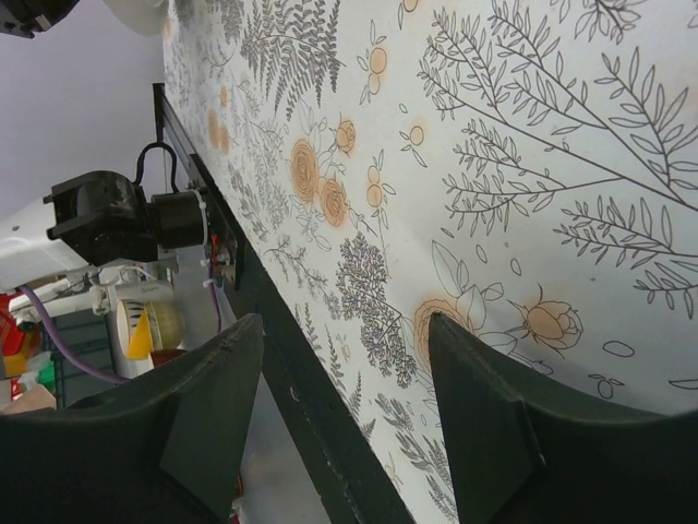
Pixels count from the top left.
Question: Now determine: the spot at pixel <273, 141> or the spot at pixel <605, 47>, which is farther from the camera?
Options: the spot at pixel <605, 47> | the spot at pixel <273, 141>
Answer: the spot at pixel <273, 141>

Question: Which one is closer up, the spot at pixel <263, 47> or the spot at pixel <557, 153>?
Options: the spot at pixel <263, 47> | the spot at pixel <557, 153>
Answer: the spot at pixel <557, 153>

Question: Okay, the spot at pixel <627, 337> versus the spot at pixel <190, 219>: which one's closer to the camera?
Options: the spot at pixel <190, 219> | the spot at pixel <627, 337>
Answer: the spot at pixel <627, 337>

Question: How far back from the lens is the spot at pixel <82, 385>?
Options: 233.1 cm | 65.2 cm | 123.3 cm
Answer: 233.1 cm

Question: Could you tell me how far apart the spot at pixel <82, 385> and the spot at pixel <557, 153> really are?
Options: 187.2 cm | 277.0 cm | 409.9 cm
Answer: 277.0 cm

